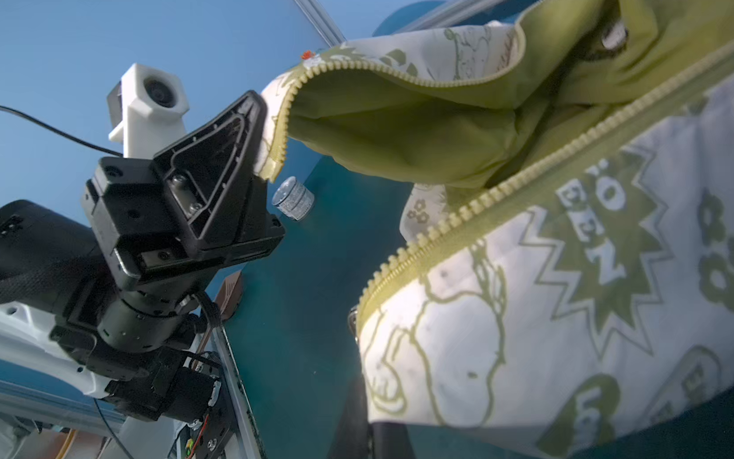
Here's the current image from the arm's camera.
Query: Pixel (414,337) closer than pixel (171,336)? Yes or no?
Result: Yes
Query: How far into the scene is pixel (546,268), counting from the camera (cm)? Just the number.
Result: 6.8
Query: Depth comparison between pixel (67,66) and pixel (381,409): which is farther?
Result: pixel (67,66)
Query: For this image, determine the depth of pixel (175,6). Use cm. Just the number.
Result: 63.7
